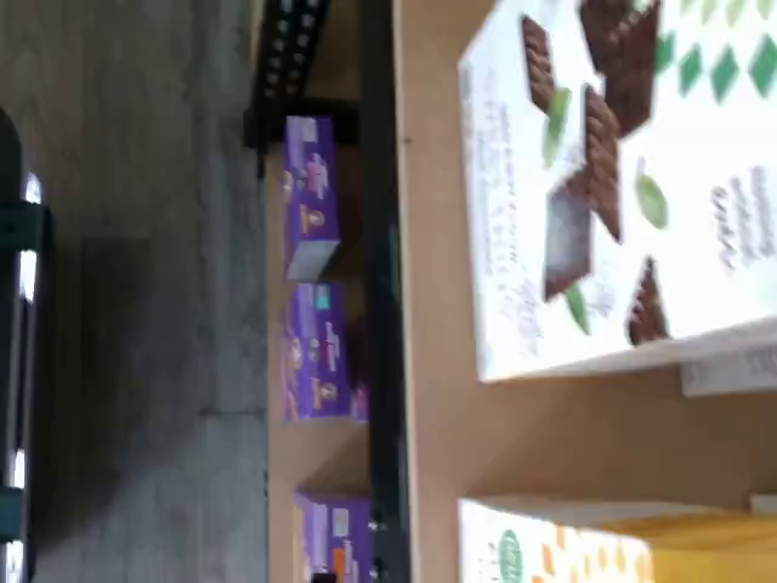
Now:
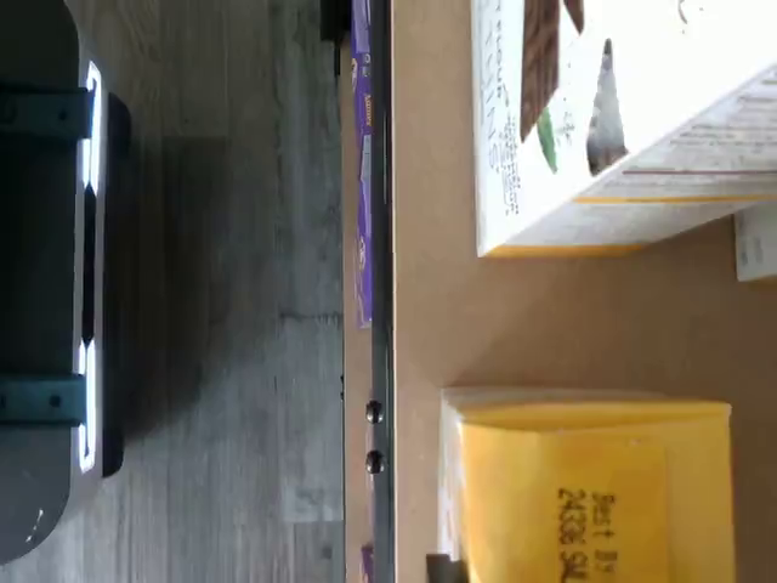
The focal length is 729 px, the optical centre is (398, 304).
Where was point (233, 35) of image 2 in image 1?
[156, 141]
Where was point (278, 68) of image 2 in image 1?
[200, 173]
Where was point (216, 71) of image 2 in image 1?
[138, 174]
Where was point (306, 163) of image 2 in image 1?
[228, 263]
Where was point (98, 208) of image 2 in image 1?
[31, 316]
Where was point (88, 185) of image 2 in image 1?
[22, 293]
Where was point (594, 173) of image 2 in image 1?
[635, 345]
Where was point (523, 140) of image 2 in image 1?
[547, 302]
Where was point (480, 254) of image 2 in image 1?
[484, 378]
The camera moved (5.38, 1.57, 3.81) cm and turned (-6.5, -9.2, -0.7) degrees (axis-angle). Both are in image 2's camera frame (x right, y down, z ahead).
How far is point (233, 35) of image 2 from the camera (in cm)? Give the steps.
Match in image 1: (156, 141)
Lens distortion: small
With the camera's turn undone = (156, 141) rotated by (6.5, 9.2, 0.7) degrees = (277, 57)
Parallax in x = 277 - 233 = 44 px
Pixels from centre = 277 - 398 = -121 px
Depth = (focal length * move right - pixels from centre * move ahead) / parallax = (729 * 5.38 - (-121) * 3.81) / 44 = (3922.02 - (-461.01)) / 44 = 4383.03 / 44 = 99.6 cm
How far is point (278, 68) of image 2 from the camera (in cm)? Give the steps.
Match in image 1: (200, 173)
Lens distortion: small
With the camera's turn undone = (200, 173) rotated by (6.5, 9.2, 0.7) degrees = (320, 89)
Parallax in x = 320 - 278 = 42 px
Pixels from centre = 320 - 398 = -78 px
Depth = (focal length * move right - pixels from centre * move ahead) / parallax = (729 * 5.38 - (-78) * 3.81) / 42 = (3922.02 - (-297.18)) / 42 = 4219.2 / 42 = 100.5 cm
